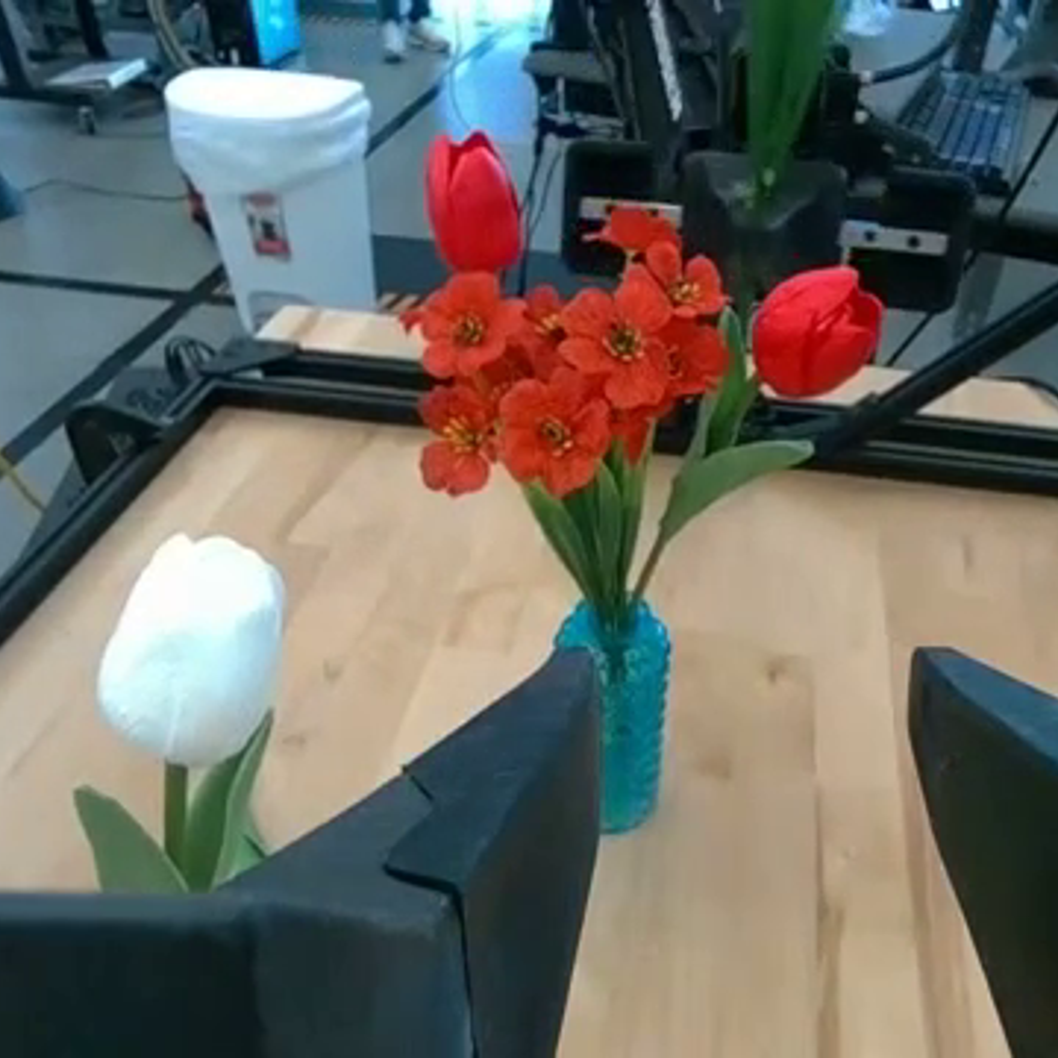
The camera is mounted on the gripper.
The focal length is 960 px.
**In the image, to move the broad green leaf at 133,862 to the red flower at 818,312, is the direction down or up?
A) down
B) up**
B)

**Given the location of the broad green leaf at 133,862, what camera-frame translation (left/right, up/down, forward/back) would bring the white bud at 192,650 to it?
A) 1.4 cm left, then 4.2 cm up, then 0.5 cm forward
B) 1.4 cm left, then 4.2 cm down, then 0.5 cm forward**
B)

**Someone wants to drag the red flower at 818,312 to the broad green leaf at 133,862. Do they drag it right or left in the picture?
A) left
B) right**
A)

